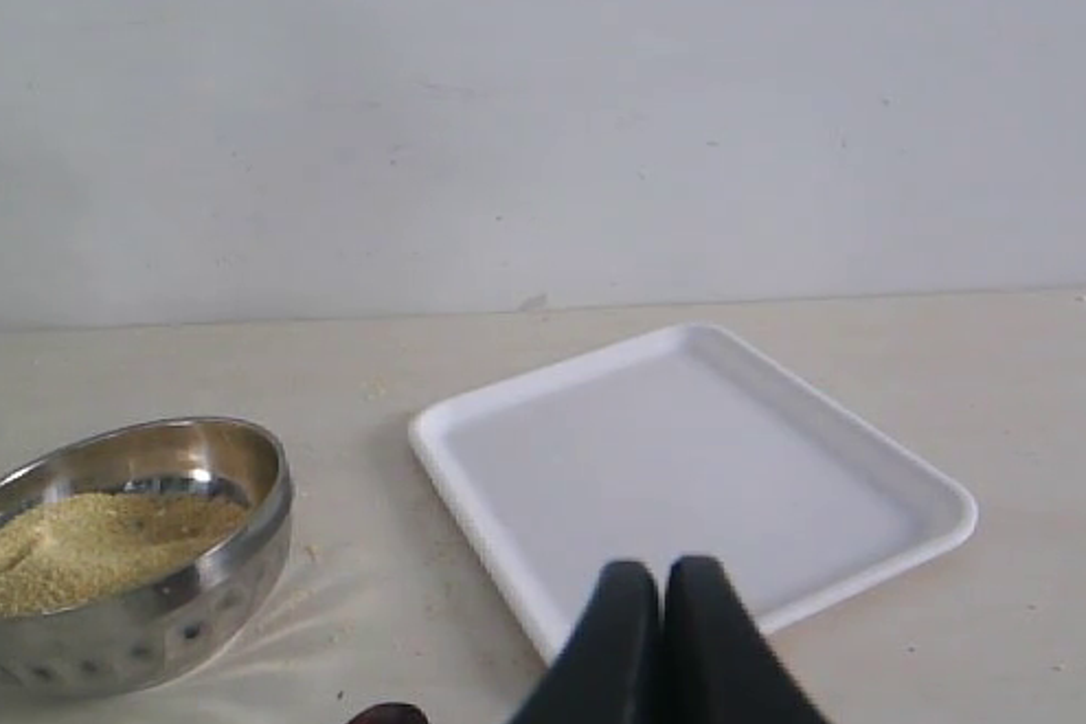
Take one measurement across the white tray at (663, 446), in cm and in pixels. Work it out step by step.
Physical size ≈ 19.7 cm
Opposite edges: (482, 556), (874, 428)
Size in the image = √((874 - 482)² + (556 - 428)²) = 412 px
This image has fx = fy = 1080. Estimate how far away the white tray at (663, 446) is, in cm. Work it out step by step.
Distance from the camera = focal length × physical size / size in the image = 1080 × 19.7 / 412 = 51.6 cm
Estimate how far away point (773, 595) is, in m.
0.439
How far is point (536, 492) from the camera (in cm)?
52.6
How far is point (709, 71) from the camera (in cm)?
63.0
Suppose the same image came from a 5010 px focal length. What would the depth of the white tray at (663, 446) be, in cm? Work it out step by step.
Distance from the camera = focal length × physical size / size in the image = 5010 × 19.7 / 412 = 239.6 cm
